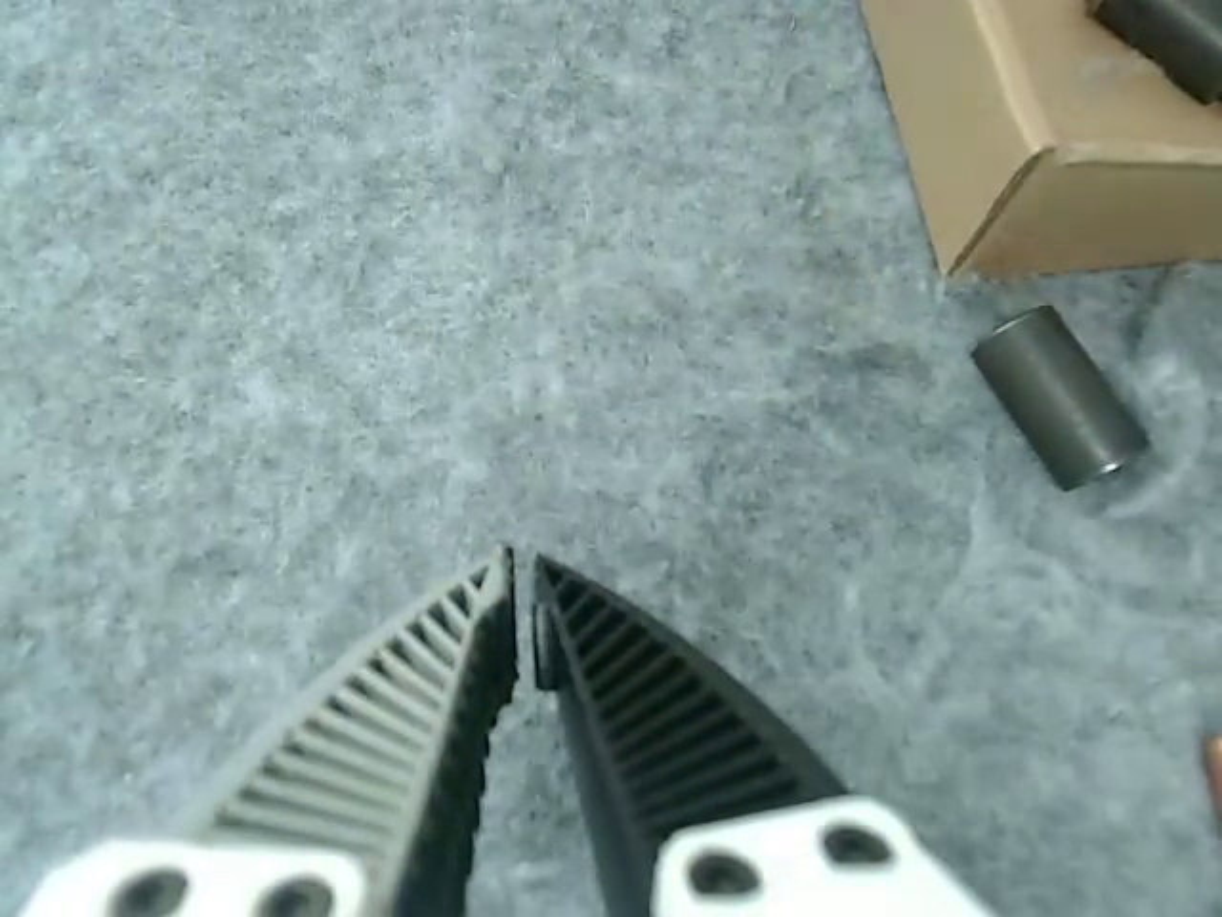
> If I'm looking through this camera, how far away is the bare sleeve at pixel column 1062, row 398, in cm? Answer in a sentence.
The distance between the lens and the bare sleeve at pixel column 1062, row 398 is 15.7 centimeters.
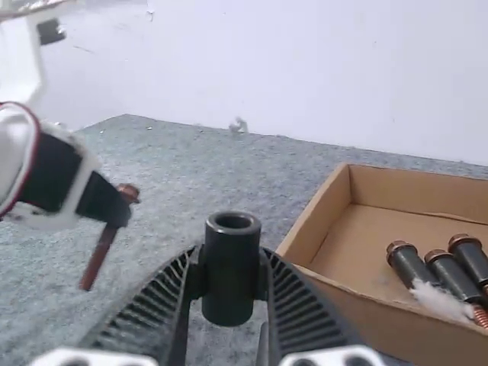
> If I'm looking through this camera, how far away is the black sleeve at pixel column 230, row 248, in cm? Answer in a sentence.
The distance between the lens and the black sleeve at pixel column 230, row 248 is 10.8 centimeters.
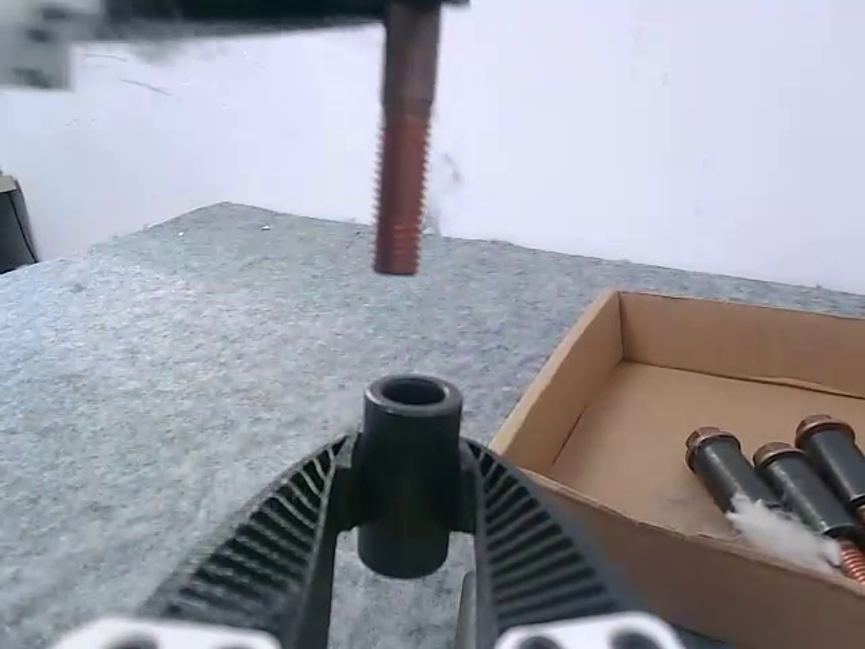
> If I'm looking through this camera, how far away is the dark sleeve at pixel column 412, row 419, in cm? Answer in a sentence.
The distance between the lens and the dark sleeve at pixel column 412, row 419 is 10.7 centimeters.
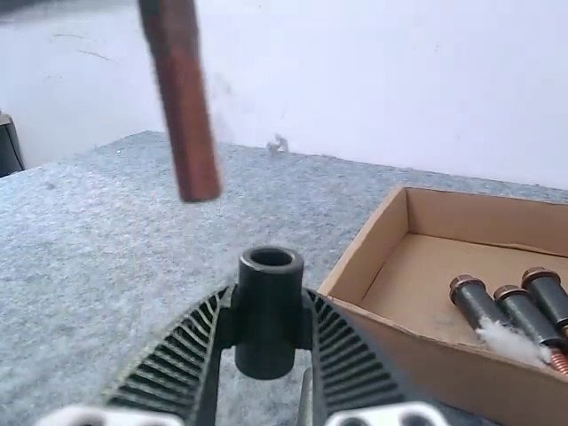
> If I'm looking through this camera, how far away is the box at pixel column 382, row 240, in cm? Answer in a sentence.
The distance between the lens and the box at pixel column 382, row 240 is 27.5 centimeters.
